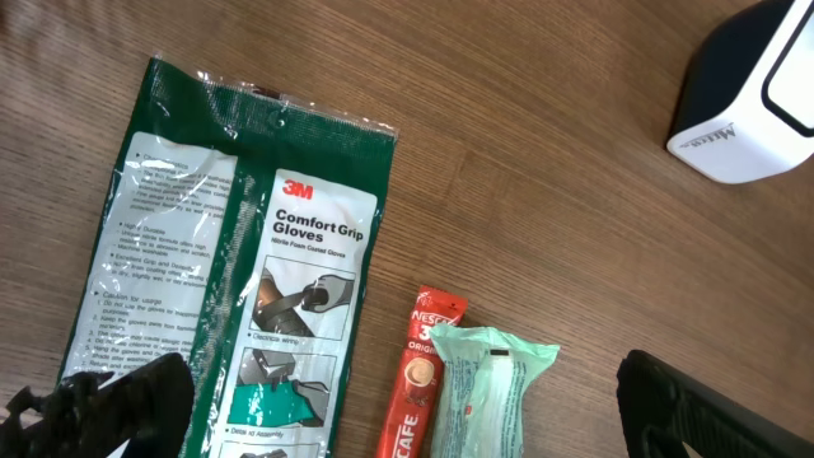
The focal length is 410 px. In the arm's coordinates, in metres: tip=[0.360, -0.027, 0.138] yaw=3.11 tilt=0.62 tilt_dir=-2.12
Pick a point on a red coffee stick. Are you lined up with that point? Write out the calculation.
Red coffee stick: pixel (439, 305)
Spot straight below the gripper: (321, 310)
Error right in the image ~ 0.071 m
Error up in the image ~ 0.000 m
Image right, in the arm's axes = (cos(yaw), sin(yaw)) = (cos(3.11), sin(3.11)) = (-1.000, 0.032)
Image up, in the arm's axes = (-sin(yaw), cos(yaw)) = (-0.032, -1.000)
Move = error right * image right + error up * image up = 0.071 * (-1.000, 0.032) + 0.000 * (-0.032, -1.000) = (-0.071, 0.002) m
Goal = tip + move = (0.360, -0.027) + (-0.071, 0.002) = (0.289, -0.025) m
Distance to move = sqrt((-0.071)**2 + 0.002**2) = 0.071 m
Lined up (within 0.02 m)? 0.071 >= 0.02, so no
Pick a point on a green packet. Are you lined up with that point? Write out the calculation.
Green packet: pixel (244, 210)
Spot straight below the gripper: (321, 310)
Error right in the image ~ -0.041 m
Error up in the image ~ 0.052 m
Image right, in the arm's axes = (cos(yaw), sin(yaw)) = (cos(3.11), sin(3.11)) = (-1.000, 0.032)
Image up, in the arm's axes = (-sin(yaw), cos(yaw)) = (-0.032, -1.000)
Move = error right * image right + error up * image up = -0.041 * (-1.000, 0.032) + 0.052 * (-0.032, -1.000) = (0.039, -0.053) m
Goal = tip + move = (0.360, -0.027) + (0.039, -0.053) = (0.399, -0.080) m
Distance to move = sqrt(0.039**2 + (-0.053)**2) = 0.066 m
Lined up (within 0.02 m)? 0.066 >= 0.02, so no
